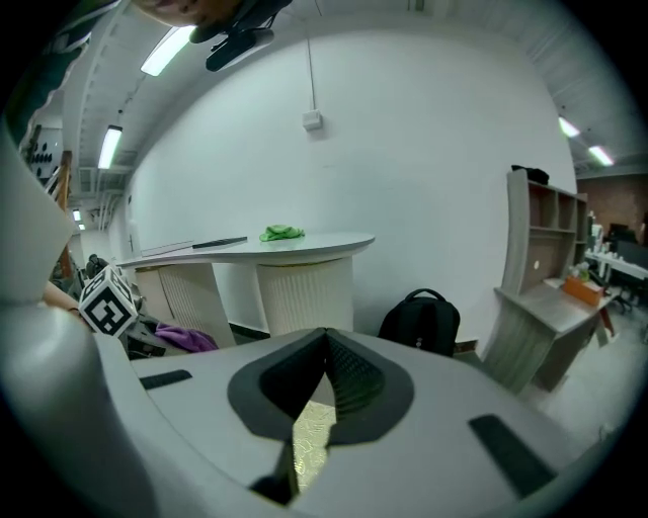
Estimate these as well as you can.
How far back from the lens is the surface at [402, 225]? 63.3 centimeters
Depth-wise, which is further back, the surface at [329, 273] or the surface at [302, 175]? the surface at [302, 175]
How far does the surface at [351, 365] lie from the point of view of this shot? 7.4 centimeters
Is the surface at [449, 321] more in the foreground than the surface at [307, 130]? yes
